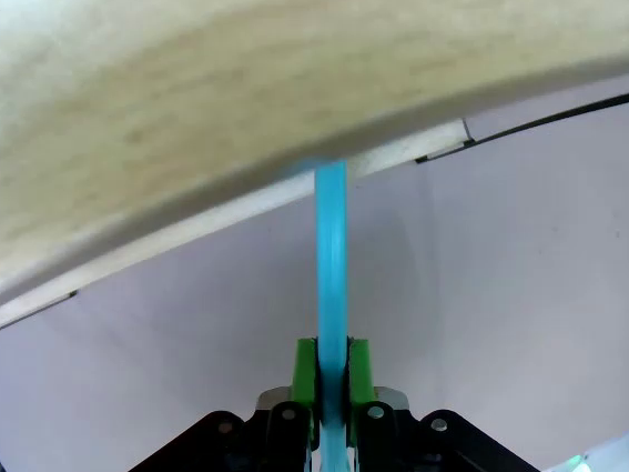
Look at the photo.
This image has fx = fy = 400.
Query: Tell me the distance from the viewpoint to the spot at pixel (480, 156). (Unit: cm) No need to be exact.
Result: 34
Query: distance the spot at pixel (434, 465) and the spot at pixel (480, 156)
(Unit: cm) No need to be exact.
Result: 31
Query: Compute the depth of the spot at pixel (434, 465) in camera coordinates. (Unit: cm) No need to be exact.
Result: 9
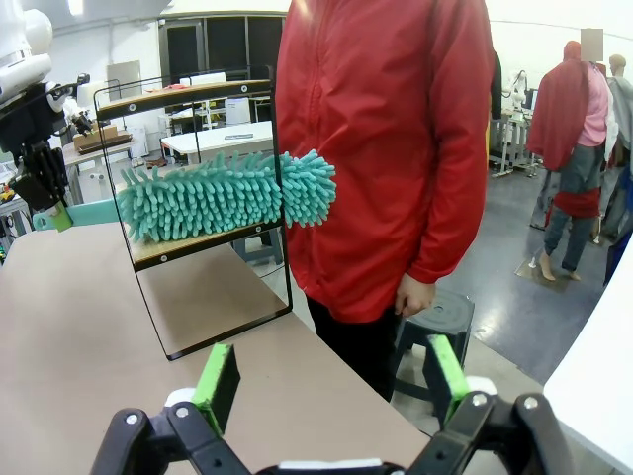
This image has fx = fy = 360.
Query: Tell me the distance from the viewpoint to the spot at pixel (487, 29). (Unit: cm) No need to be exact.
Result: 41
Query: distance the spot at pixel (487, 29) and the spot at pixel (340, 211)
(Unit: cm) No need to be exact.
Result: 37
Query: Compute the depth of the spot at pixel (149, 258) in camera coordinates. (Unit: cm) No need to be exact.
Result: 40
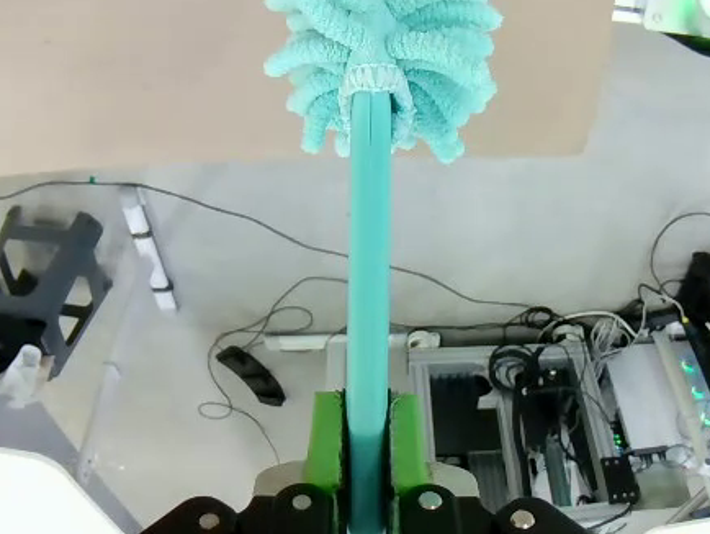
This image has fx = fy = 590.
Query: Tell me the distance from the viewpoint to the spot at pixel (31, 523). (Unit: cm) No need to be exact.
Result: 118
Query: distance the spot at pixel (110, 333) and the spot at pixel (31, 523)
(Unit: cm) No need to be exact.
Result: 93
Query: Compute the depth of the spot at pixel (453, 441) in camera coordinates. (Unit: cm) No need to be exact.
Result: 195
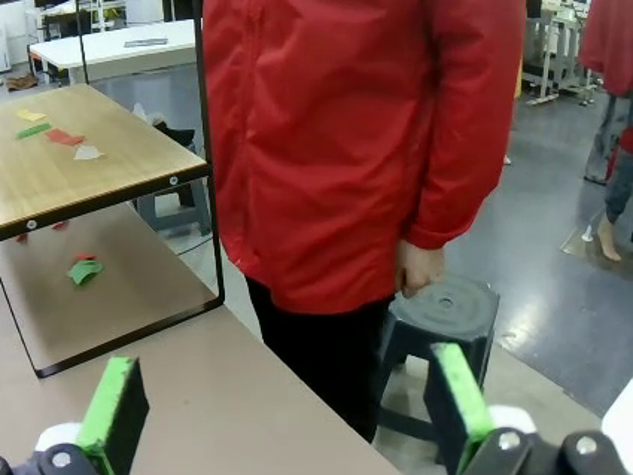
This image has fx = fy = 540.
Query: Tell me the distance from the viewpoint to the spot at pixel (477, 472). (Unit: cm) No need to be exact.
Result: 9
Query: distance the spot at pixel (621, 386) and the spot at pixel (477, 472)
(Unit: cm) No need to be exact.
Result: 183
Query: Compute the depth of the spot at pixel (215, 3) in camera coordinates. (Unit: cm) No need to be exact.
Result: 58
